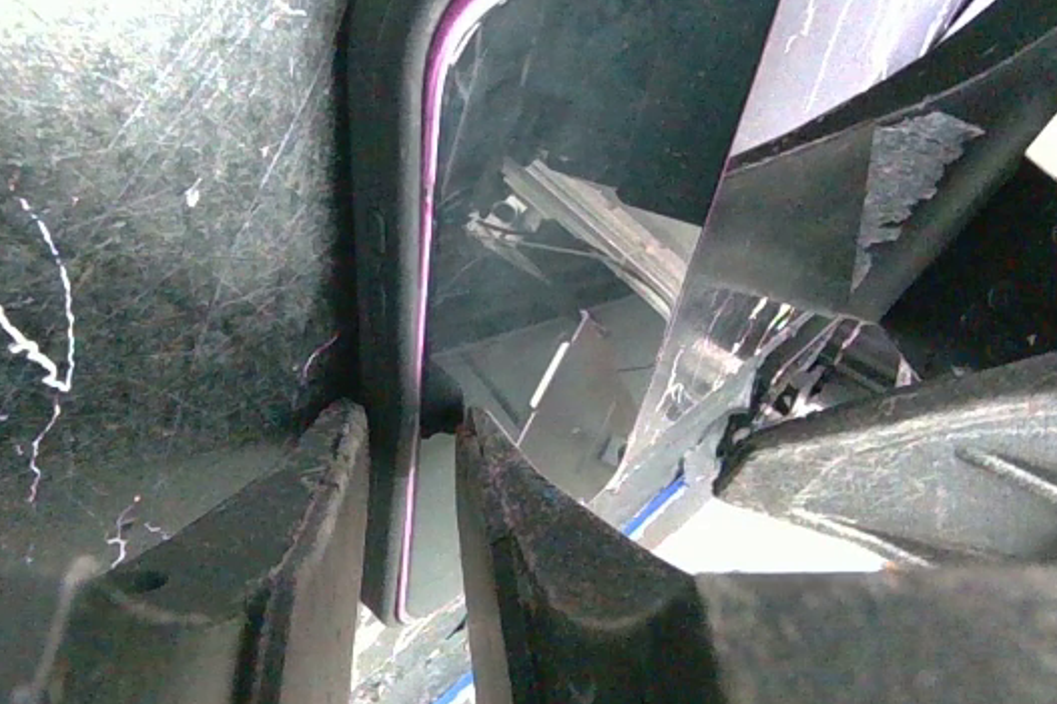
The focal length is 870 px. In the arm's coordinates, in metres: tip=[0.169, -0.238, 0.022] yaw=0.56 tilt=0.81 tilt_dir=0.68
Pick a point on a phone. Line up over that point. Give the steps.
Phone: at (558, 25)
Where the gripper would land: (407, 416)
Offset right in the image ≈ 0.019 m
Offset up in the image ≈ 0.068 m
Image right, in the arm's axes = (cos(yaw), sin(yaw)) = (cos(0.56), sin(0.56)) = (0.847, 0.531)
Image up, in the arm's axes = (-sin(yaw), cos(yaw)) = (-0.531, 0.847)
Move = offset right × image right + offset up × image up = 0.019 × (0.847, 0.531) + 0.068 × (-0.531, 0.847) = (-0.020, 0.068) m
New position = tip + move = (0.169, -0.238) + (-0.020, 0.068) = (0.149, -0.170) m
Length of the move = √((-0.020)² + 0.068²) = 0.071 m
Lined up before the move (within 0.02 m)? 0.071 ≥ 0.02, so no
